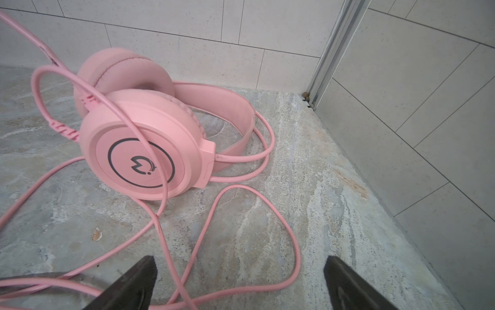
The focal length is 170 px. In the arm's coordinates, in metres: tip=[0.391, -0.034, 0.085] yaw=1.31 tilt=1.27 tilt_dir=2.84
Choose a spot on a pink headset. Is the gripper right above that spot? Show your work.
Pink headset: at (147, 149)
Spot straight below the gripper: (223, 298)
Error right in the picture ≈ -0.070 m
Error up in the picture ≈ 0.070 m
Picture right, in the arm's axes = (cos(yaw), sin(yaw)) = (cos(1.31), sin(1.31)) = (0.258, 0.966)
Picture up, in the arm's axes = (-sin(yaw), cos(yaw)) = (-0.966, 0.258)
Move = error right × picture right + error up × picture up = -0.070 × (0.258, 0.966) + 0.070 × (-0.966, 0.258) = (-0.086, -0.050) m
Goal = tip + move = (0.391, -0.034) + (-0.086, -0.050) = (0.305, -0.084) m
Length of the move = √((-0.086)² + (-0.050)²) = 0.099 m
Lined up (within 0.02 m)? 0.099 ≥ 0.02, so no
